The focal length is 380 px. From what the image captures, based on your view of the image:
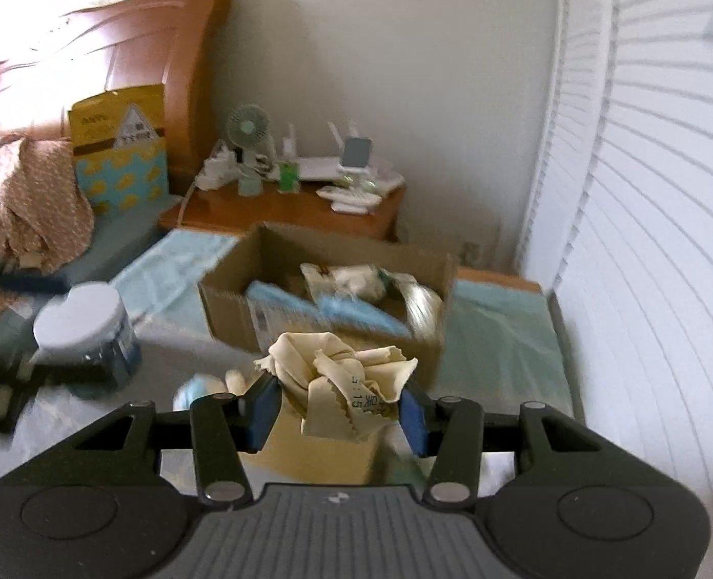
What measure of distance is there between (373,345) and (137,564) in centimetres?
26.1

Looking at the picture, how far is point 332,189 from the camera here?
83.2 cm

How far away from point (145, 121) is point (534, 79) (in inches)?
37.00

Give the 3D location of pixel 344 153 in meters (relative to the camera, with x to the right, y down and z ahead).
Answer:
(-0.024, -0.290, 0.784)

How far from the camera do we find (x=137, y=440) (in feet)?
0.212

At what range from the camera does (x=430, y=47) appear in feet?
2.577

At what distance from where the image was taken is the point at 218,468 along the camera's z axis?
0.061m

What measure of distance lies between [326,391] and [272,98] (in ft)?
3.322

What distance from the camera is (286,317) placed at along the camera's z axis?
12.38 inches

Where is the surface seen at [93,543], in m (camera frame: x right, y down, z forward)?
(-0.036, 0.035, 0.034)

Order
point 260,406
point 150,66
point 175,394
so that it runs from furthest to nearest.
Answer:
1. point 150,66
2. point 175,394
3. point 260,406

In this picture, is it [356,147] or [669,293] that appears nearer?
[669,293]

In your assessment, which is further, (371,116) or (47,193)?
(371,116)

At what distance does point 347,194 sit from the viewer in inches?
31.55

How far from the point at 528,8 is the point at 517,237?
0.615m

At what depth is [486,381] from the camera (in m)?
0.336

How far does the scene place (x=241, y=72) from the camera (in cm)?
91.6

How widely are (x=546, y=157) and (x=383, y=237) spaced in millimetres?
444

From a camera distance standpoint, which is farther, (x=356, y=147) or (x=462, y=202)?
(x=462, y=202)

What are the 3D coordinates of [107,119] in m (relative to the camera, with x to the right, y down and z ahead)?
(-0.575, -0.401, 0.690)

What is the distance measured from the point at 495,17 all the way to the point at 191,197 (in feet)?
2.820

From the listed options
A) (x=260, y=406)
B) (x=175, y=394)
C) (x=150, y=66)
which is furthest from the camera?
(x=150, y=66)

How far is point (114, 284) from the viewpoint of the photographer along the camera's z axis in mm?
444
